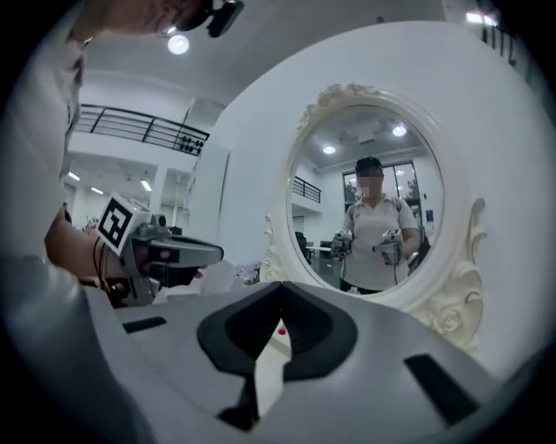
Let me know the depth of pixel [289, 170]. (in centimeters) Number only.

48.2

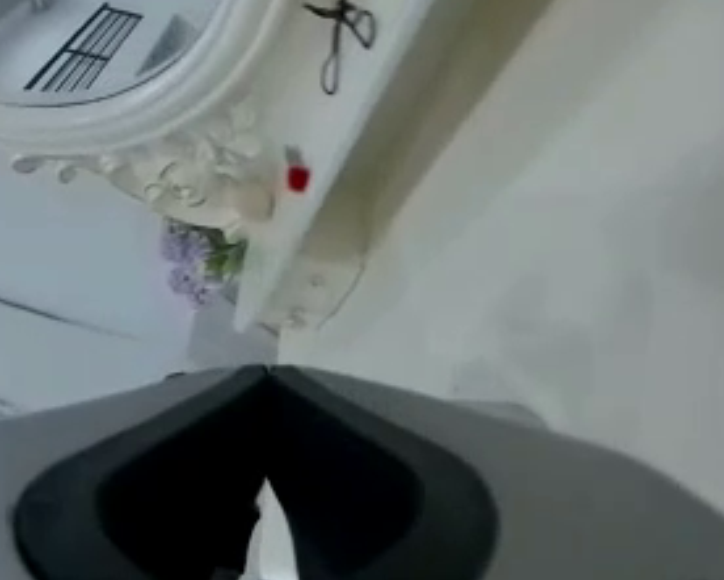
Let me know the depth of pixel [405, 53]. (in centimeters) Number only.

18.4

